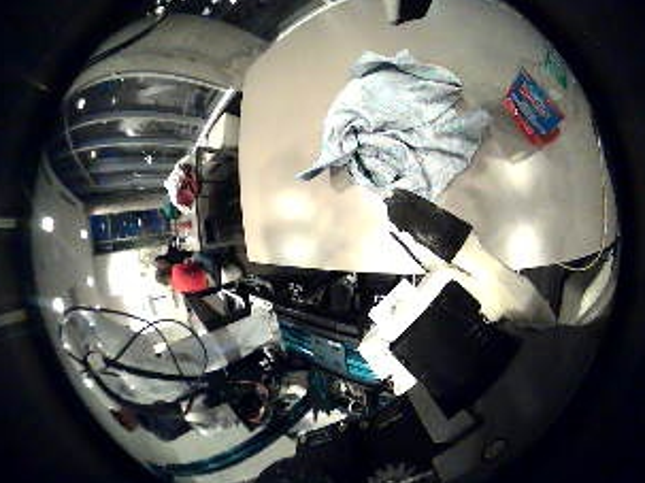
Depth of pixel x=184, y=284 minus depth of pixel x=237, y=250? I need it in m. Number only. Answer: -0.567
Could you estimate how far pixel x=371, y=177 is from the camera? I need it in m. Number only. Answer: 0.252
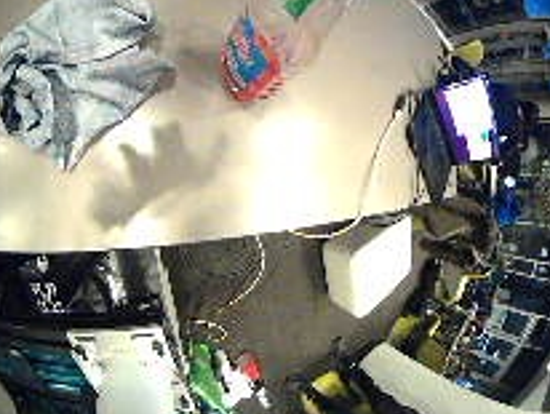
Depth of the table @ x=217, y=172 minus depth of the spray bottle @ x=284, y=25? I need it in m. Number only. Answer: 0.142
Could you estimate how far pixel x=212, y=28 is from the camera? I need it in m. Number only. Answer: 0.236
